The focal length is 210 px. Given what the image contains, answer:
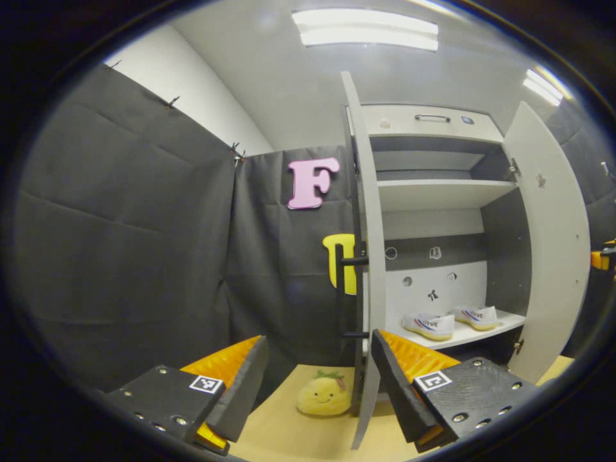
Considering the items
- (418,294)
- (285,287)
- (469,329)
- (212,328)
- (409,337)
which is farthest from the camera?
(285,287)

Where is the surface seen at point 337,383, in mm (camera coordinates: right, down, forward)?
(92, 597, 515)

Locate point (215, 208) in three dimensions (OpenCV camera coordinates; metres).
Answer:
(-0.548, -0.154, 1.128)

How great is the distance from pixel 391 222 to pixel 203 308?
3.165ft

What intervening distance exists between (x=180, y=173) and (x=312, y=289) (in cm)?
98.3

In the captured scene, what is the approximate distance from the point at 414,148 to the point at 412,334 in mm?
690

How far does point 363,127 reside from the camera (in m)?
0.232

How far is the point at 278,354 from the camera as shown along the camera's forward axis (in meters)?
0.948

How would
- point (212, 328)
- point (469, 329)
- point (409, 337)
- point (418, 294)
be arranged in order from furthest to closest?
point (212, 328)
point (418, 294)
point (409, 337)
point (469, 329)

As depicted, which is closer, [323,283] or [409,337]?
[409,337]

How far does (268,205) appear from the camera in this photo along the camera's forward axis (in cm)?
126.3

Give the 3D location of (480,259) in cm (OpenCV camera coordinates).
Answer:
(70.2, 13.0, 60.8)

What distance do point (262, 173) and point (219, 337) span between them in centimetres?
119.2

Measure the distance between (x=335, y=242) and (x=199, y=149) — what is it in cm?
102.9

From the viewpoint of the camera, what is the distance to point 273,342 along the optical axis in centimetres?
97.5

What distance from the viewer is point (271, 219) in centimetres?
122.4

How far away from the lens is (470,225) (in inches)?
25.64

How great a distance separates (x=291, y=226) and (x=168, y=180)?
0.744 metres

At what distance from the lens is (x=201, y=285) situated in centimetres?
88.6

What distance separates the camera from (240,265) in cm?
111.9

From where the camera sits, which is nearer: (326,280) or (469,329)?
(469,329)

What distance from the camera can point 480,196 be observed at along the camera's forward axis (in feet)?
1.710

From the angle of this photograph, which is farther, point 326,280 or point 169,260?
point 326,280
